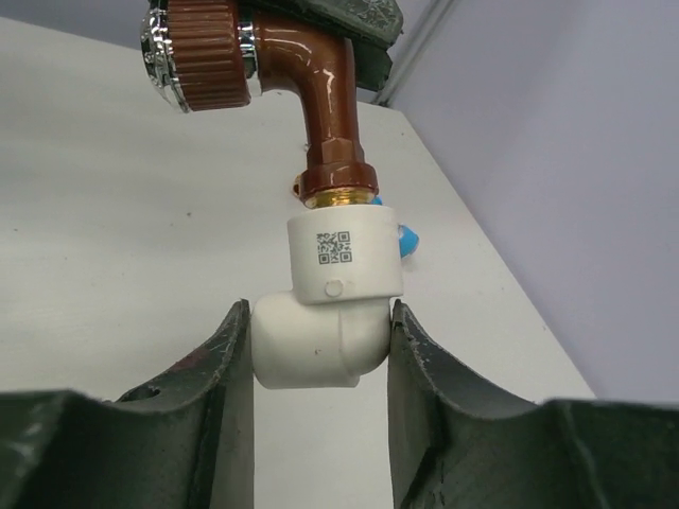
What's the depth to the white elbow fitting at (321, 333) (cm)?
Roughly 12.7 centimeters.
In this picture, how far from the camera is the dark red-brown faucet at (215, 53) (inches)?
It's 5.2 inches away.
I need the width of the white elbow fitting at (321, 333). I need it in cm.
Somewhere near 4.5 centimeters.
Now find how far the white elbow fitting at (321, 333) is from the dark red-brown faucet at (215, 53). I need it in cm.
Around 9.5 centimeters.
